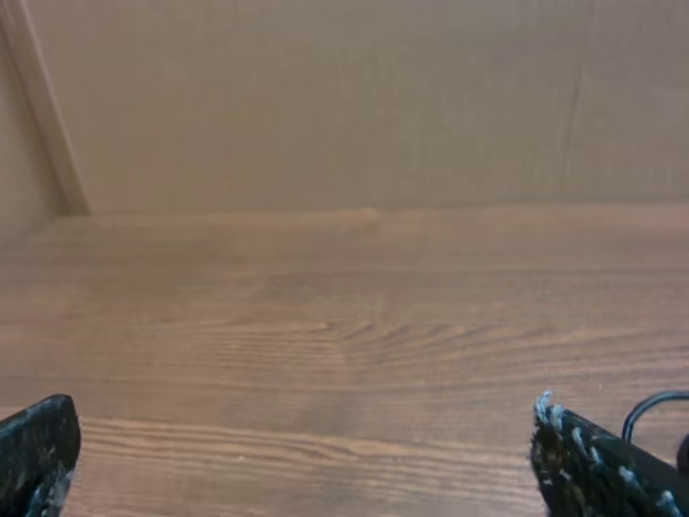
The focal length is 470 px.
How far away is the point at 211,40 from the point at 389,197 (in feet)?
0.95

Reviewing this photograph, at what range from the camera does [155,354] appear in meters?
0.39

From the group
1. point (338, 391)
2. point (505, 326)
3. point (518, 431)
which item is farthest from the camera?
point (505, 326)

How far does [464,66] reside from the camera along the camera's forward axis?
0.53 m

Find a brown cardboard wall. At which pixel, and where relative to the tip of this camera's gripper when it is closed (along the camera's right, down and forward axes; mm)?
(398, 102), offset (70, -217, 458)

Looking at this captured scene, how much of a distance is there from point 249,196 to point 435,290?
313mm

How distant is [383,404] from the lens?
0.32 metres

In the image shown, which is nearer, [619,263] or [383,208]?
[619,263]

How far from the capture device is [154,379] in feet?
1.18

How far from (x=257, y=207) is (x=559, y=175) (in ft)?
1.26

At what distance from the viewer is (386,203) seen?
613 mm

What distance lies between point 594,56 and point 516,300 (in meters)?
0.29

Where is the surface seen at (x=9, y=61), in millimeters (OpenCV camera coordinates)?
(-448, -264, 589)

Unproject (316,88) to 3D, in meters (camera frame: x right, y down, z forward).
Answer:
(-0.034, -0.203, 0.556)

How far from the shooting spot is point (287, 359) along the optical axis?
371mm

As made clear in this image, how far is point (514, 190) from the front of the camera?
58.6 centimetres

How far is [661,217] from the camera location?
52.4cm

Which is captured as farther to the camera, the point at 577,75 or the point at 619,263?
the point at 577,75
